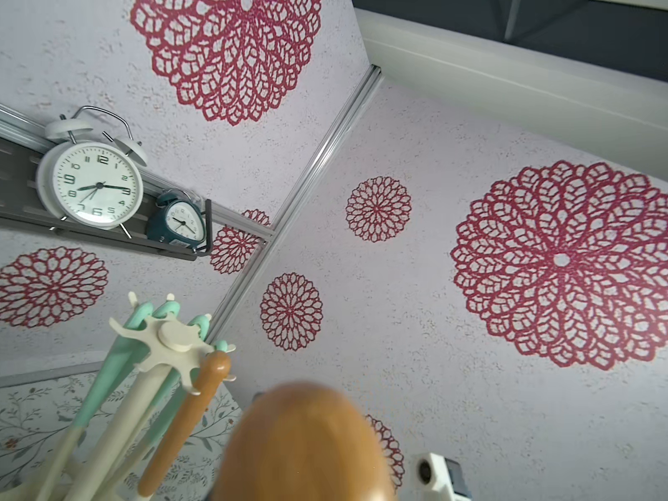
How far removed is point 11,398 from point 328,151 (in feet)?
2.67

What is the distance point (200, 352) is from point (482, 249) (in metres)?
0.61

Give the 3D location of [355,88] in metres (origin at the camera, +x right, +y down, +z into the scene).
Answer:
(0.052, -0.405, 0.753)

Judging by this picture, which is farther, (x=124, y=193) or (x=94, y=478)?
(x=124, y=193)

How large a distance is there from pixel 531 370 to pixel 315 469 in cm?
67.8

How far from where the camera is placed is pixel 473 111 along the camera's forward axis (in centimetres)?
69.4

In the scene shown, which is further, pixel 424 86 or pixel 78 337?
pixel 424 86

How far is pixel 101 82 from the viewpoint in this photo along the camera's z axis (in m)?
0.34

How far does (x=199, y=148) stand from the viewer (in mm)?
501

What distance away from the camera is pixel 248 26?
458 mm

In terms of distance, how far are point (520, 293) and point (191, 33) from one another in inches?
29.02

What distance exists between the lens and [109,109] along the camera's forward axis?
361mm

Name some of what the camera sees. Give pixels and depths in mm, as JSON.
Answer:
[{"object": "teal alarm clock", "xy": [179, 222], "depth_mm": 455}, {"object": "kitchen utensil rack", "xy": [177, 337], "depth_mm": 196}, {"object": "white alarm clock", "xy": [91, 186], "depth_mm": 312}]

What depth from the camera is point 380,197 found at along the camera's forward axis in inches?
29.55

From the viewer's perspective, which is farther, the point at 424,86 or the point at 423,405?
the point at 424,86

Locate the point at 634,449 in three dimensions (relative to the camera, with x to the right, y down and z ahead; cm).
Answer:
(49.6, 31.1, 53.5)

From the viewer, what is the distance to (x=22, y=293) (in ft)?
1.30

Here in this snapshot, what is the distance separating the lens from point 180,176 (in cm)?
50.3
